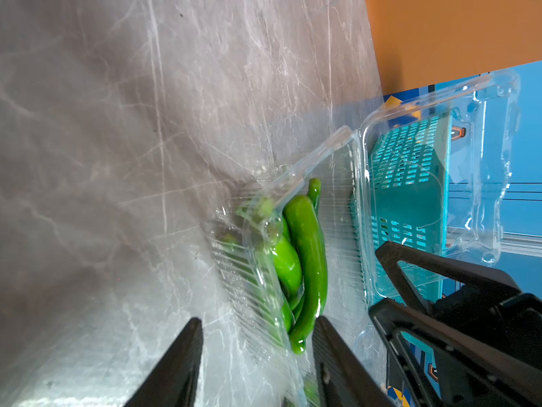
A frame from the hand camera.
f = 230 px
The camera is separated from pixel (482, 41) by 37 centimetres.
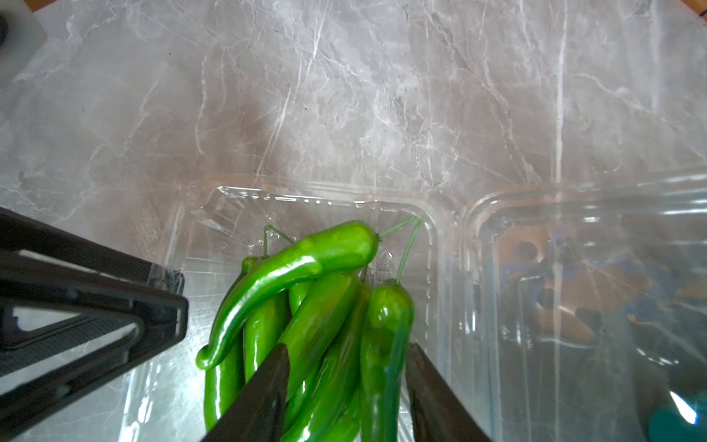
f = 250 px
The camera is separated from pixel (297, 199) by 18 centimetres.
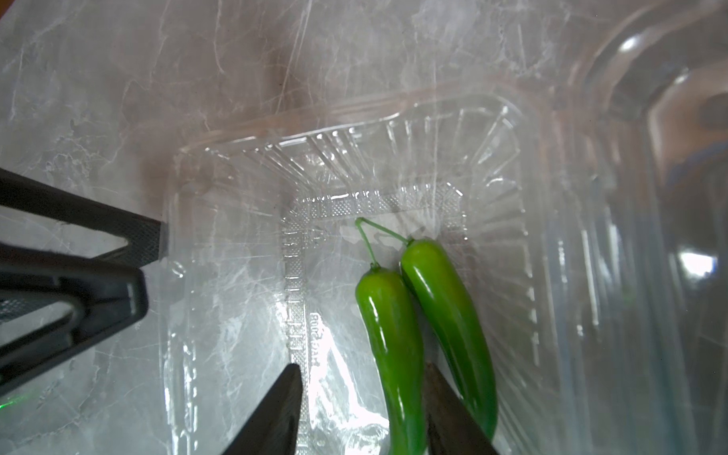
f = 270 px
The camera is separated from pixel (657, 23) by 12 centimetres.
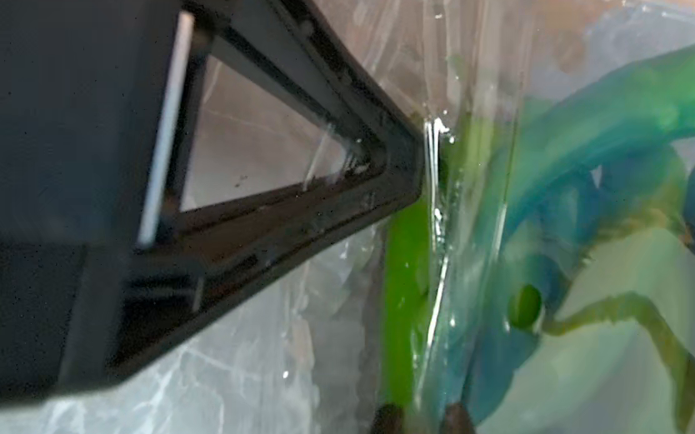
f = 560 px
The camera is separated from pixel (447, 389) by 15 centimetres.
